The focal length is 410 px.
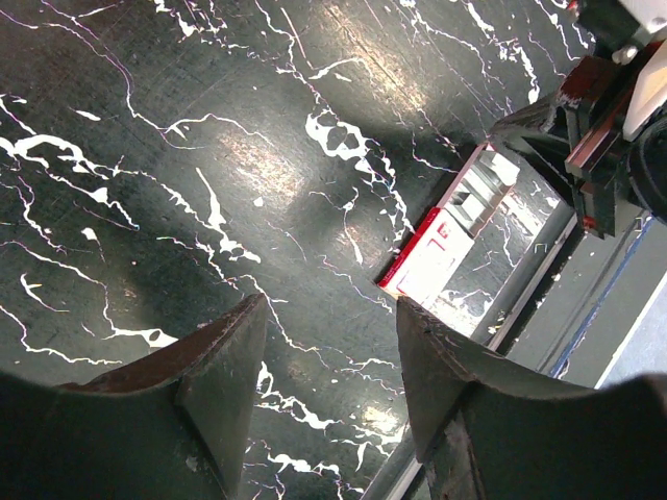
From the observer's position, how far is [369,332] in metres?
0.285

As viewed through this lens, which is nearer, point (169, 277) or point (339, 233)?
point (169, 277)

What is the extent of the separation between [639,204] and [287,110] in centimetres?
18.5

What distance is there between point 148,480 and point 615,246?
1.362ft

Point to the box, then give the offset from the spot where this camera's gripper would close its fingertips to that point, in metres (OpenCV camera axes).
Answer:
[443,245], offset (0.077, -0.025, 0.132)

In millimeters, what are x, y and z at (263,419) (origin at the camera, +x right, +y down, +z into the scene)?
(-47, 109, 266)

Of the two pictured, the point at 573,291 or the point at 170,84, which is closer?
the point at 170,84

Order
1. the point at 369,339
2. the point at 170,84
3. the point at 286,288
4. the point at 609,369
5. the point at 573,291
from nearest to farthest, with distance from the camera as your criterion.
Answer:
the point at 170,84, the point at 286,288, the point at 369,339, the point at 573,291, the point at 609,369

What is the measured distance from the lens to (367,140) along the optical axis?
25.9 centimetres

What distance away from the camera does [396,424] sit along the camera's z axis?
1.014 ft

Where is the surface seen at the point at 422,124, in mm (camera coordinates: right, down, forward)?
(59, -87, 272)

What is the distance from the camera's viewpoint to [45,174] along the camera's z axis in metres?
0.199

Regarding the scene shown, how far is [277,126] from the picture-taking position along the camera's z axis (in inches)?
9.31

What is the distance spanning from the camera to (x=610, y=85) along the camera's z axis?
0.487 feet

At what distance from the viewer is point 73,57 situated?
19.5 centimetres

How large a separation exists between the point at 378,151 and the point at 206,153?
10.7cm

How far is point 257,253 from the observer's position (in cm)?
24.6

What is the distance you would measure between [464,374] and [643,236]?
0.400 meters
